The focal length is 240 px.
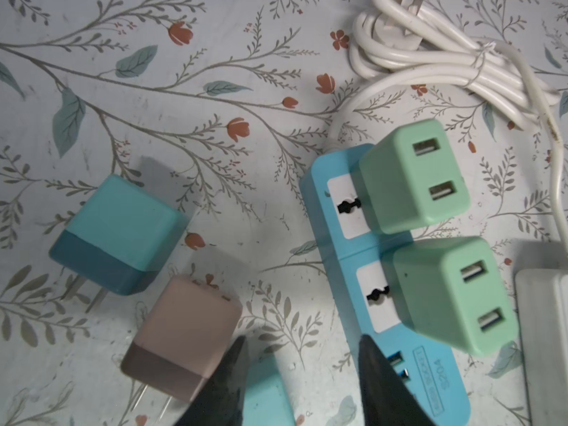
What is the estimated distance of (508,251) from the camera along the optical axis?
17.7 centimetres

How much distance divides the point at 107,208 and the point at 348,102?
0.154 metres

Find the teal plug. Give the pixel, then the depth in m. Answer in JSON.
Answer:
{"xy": [116, 229], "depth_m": 0.123}

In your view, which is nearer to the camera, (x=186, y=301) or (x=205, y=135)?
(x=186, y=301)

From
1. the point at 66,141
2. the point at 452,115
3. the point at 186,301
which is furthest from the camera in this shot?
the point at 452,115

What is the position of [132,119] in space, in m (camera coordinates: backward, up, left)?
(-0.159, 0.055, 0.094)

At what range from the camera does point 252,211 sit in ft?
0.520

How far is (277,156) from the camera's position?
0.166 meters

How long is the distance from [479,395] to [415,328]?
4.25 inches

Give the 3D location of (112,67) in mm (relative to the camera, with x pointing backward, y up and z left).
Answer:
(-162, 87, 109)

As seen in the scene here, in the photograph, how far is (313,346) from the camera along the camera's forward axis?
0.150 m

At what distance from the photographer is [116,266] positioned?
4.76 inches

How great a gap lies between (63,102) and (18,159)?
39mm

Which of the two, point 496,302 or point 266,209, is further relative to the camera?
point 266,209

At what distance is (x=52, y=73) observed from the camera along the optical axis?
158 millimetres

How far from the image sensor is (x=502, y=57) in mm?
167

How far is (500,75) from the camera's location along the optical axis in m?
0.166

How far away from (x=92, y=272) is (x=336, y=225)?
0.398 feet
